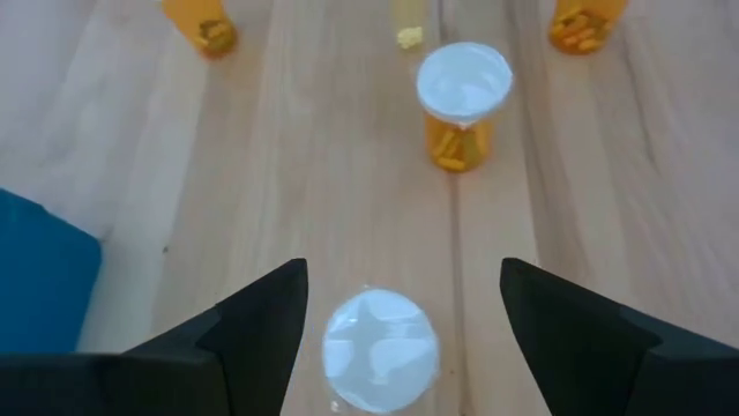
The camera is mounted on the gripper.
Trading the positions of the slimmer orange bottle @ <586, 17> and the white-capped amber bottle @ <465, 75>, which of them, the white-capped amber bottle @ <465, 75> or the slimmer orange bottle @ <586, 17>, moves to the left? the slimmer orange bottle
Using column numbers that increase to the right, is the column of the slimmer orange bottle @ <586, 17> the smaller number compared with the white-capped amber bottle @ <465, 75>? no
